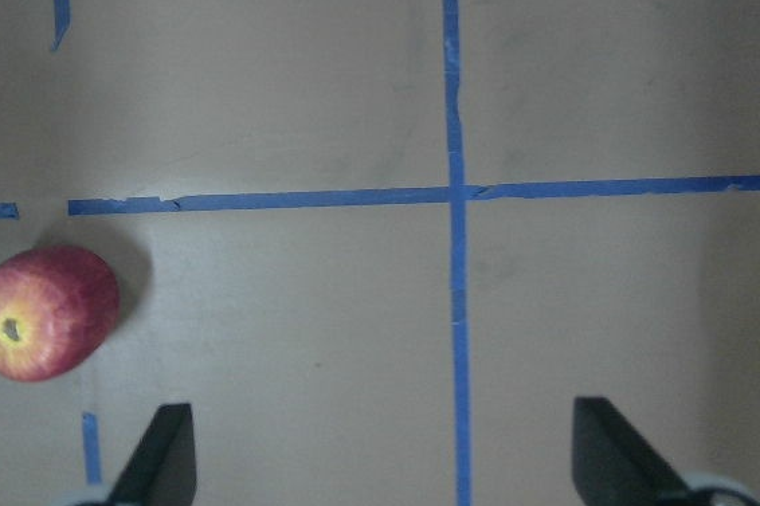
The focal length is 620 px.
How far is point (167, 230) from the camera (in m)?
0.402
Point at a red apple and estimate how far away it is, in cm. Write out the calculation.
Pixel: (44, 306)
Opposite edges: (0, 266), (88, 354)
Apparent size = sqrt((88 - 0)^2 + (354 - 266)^2) = 124 px
True size: about 7.0 cm
Distance from the camera = focal length * true size / apparent size = 620 * 7.0 / 124 = 35.0 cm
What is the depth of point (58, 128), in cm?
39.6
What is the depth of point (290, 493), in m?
0.416
